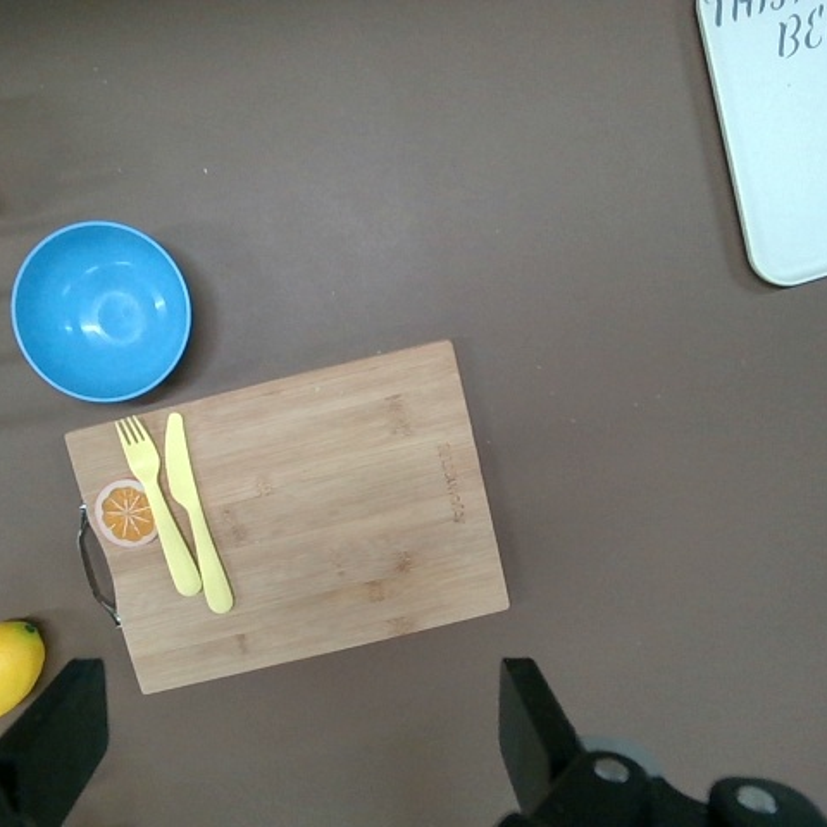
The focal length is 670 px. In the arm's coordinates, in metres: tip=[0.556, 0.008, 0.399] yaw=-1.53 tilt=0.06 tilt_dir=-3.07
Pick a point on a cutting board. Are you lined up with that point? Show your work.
Cutting board: at (338, 478)
Spot straight below the gripper: (333, 427)
Gap right in the picture ≈ 0.003 m
Gap up in the picture ≈ -0.042 m
Picture right, in the arm's axes = (cos(yaw), sin(yaw)) = (cos(-1.53), sin(-1.53)) = (0.041, -0.999)
Picture up, in the arm's axes = (-sin(yaw), cos(yaw)) = (0.999, 0.041)
Move = gap right * picture right + gap up * picture up = 0.003 * (0.041, -0.999) + (-0.042) * (0.999, 0.041) = (-0.042, -0.005) m
Goal = tip + move = (0.556, 0.008) + (-0.042, -0.005) = (0.514, 0.003) m
Distance to move = sqrt((-0.042)^2 + (-0.005)^2) = 0.042 m
Lined up (within 0.02 m)? 0.042 >= 0.02, so no
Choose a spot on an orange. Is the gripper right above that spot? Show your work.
Orange: at (124, 517)
Spot straight below the gripper: (333, 427)
Gap right in the picture ≈ -0.175 m
Gap up in the picture ≈ -0.070 m
Picture right, in the arm's axes = (cos(yaw), sin(yaw)) = (cos(-1.53), sin(-1.53)) = (0.041, -0.999)
Picture up, in the arm's axes = (-sin(yaw), cos(yaw)) = (0.999, 0.041)
Move = gap right * picture right + gap up * picture up = -0.175 * (0.041, -0.999) + (-0.070) * (0.999, 0.041) = (-0.077, 0.172) m
Goal = tip + move = (0.556, 0.008) + (-0.077, 0.172) = (0.479, 0.180) m
Distance to move = sqrt((-0.077)^2 + 0.172^2) = 0.188 m
Lined up (within 0.02 m)? 0.188 >= 0.02, so no
